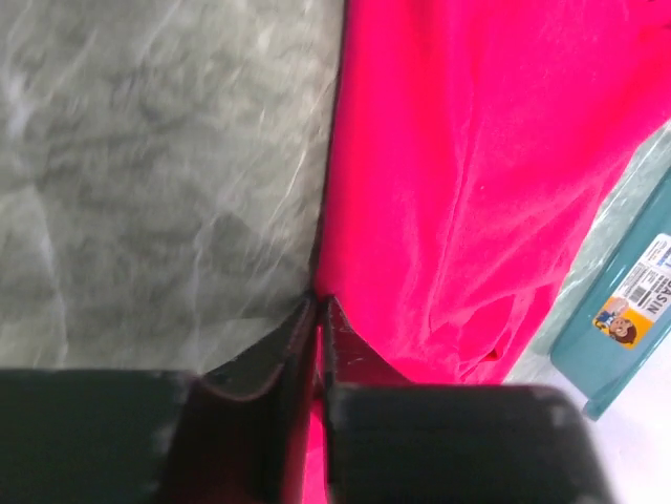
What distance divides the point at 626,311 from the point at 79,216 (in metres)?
0.529

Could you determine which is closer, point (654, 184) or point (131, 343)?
point (131, 343)

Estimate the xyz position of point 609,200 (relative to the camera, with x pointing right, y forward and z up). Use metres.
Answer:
(0.234, 0.344, 0.046)

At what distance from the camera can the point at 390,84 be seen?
0.380ft

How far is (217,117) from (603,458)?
82.5 cm

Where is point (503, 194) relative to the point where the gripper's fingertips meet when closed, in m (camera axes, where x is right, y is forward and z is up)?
(0.084, 0.038, 0.045)

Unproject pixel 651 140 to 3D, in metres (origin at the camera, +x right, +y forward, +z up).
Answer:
(0.259, 0.331, 0.093)

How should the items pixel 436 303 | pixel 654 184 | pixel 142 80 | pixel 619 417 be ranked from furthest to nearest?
1. pixel 619 417
2. pixel 654 184
3. pixel 436 303
4. pixel 142 80

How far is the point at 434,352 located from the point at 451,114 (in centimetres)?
13.3

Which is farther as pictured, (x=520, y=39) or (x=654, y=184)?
(x=654, y=184)

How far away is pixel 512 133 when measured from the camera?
17.5 cm

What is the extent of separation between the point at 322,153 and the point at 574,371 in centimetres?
52.8

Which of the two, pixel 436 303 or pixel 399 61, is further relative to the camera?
pixel 436 303

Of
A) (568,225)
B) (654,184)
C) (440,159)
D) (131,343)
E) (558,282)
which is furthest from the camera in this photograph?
(654,184)

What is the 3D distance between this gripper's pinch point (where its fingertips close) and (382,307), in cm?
2.8

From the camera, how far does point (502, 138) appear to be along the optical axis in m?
0.172

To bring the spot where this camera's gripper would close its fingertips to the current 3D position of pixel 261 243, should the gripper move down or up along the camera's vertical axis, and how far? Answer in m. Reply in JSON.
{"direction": "up", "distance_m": 0.021}

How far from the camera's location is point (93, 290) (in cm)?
9.6

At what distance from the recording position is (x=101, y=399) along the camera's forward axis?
0.033 m

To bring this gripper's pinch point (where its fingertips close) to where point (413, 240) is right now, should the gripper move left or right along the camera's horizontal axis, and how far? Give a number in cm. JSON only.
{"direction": "right", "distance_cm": 3.6}

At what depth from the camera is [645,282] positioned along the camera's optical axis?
0.436 meters

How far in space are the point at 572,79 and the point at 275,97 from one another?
153 millimetres

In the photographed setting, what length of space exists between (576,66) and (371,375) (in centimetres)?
17.8

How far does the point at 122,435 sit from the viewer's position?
0.102 ft

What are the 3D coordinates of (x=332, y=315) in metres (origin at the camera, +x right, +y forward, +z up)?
(0.000, 0.121, -0.018)

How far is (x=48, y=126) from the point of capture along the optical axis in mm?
74

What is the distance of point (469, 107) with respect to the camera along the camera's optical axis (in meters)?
0.145
